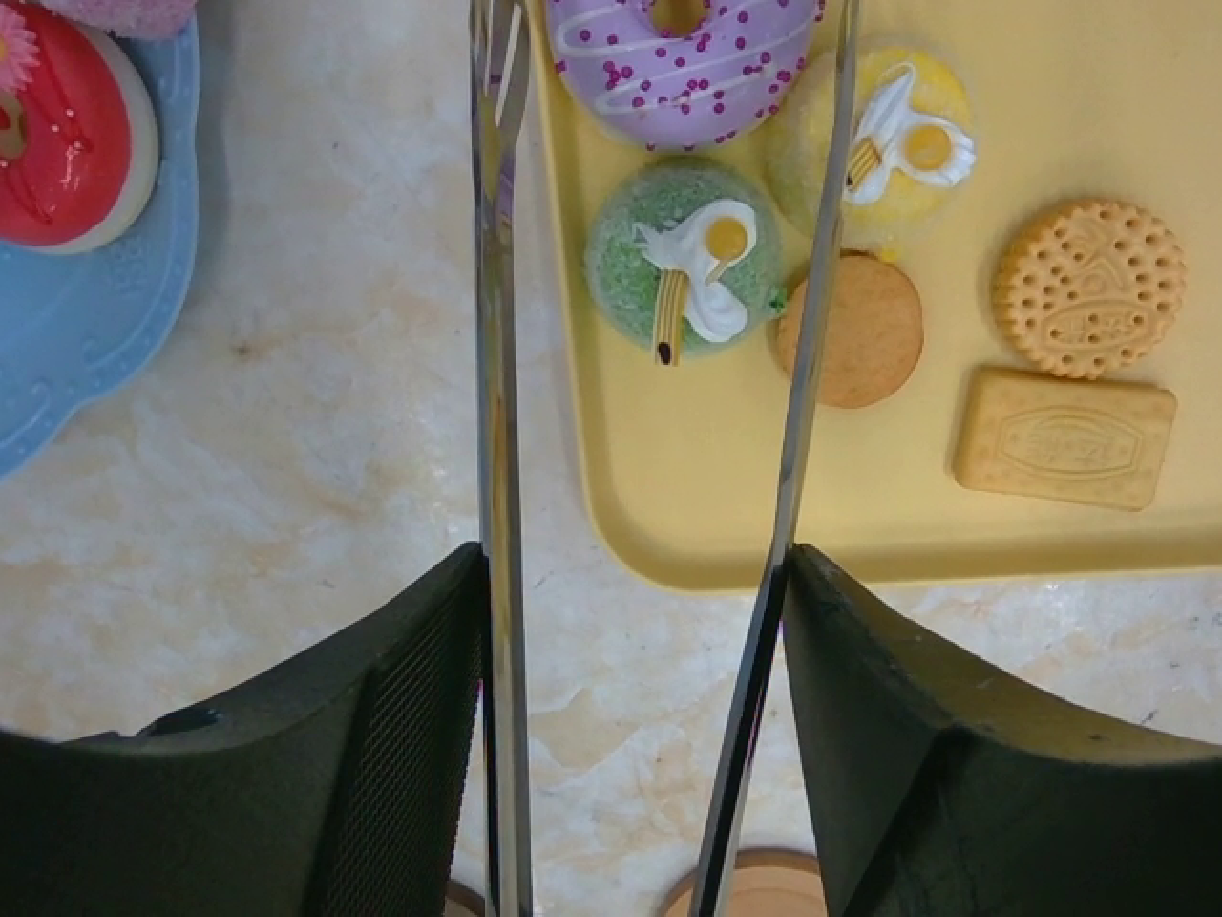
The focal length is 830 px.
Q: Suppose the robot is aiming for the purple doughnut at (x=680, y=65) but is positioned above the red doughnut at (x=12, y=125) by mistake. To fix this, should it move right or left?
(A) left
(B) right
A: (B) right
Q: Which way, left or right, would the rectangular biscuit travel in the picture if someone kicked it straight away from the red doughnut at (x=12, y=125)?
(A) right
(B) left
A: (A) right
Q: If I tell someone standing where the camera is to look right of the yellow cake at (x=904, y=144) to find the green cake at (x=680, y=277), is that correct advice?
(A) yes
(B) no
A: (B) no
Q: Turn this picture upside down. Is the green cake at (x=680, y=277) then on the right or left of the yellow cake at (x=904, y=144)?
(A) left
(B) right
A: (B) right
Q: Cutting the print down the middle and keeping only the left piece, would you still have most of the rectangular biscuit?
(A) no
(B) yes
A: (A) no
